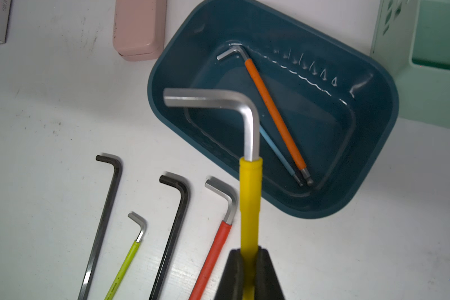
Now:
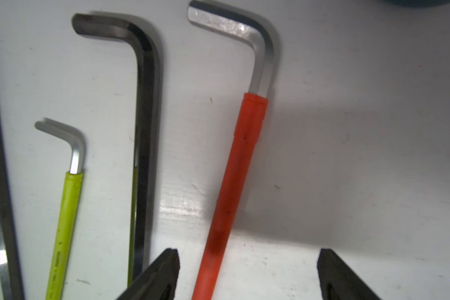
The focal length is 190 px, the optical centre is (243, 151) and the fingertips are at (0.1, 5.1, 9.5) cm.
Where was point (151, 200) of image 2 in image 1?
[169, 263]
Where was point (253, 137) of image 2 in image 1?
[222, 241]
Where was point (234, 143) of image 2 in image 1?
[214, 242]
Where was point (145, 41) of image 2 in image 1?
[185, 189]
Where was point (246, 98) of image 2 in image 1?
[222, 222]
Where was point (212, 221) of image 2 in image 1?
[196, 281]
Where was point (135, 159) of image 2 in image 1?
[168, 240]
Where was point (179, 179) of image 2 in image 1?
[185, 254]
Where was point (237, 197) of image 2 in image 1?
[211, 270]
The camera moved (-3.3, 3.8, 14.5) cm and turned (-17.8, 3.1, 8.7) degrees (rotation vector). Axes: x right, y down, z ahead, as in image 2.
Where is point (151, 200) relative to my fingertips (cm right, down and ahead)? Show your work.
Match in image 1: (169, 263)
Lens distortion: small, but non-square pixels can throw off triangulation
Estimated depth: about 12.2 cm
Right of the camera: about -5.9 cm
Down from the camera: about 2.9 cm
From the fingertips = (right, down, depth) - fingertips = (-5.9, 2.9, 12.2) - (0.1, 5.1, 9.5) = (-6.0, -2.2, 2.7) cm
If I closed now, would that point be between the fingertips? no
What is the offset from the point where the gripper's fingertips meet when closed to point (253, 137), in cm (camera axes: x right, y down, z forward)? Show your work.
Match in image 1: (222, 241)
Lens distortion: small, but non-square pixels can throw off triangulation
Estimated depth: about 10.5 cm
Right of the camera = (x - centre x) * depth / focal length = (253 - 243) * 10.5 / 190 = 0.6 cm
Down from the camera = (y - centre y) * depth / focal length = (137 - 151) * 10.5 / 190 = -0.8 cm
From the fingertips = (right, down, depth) - fingertips = (0.6, -0.8, 10.5) - (0.1, 5.1, 9.5) = (0.5, -5.9, 1.0) cm
If I closed now, would that point be between the fingertips? no
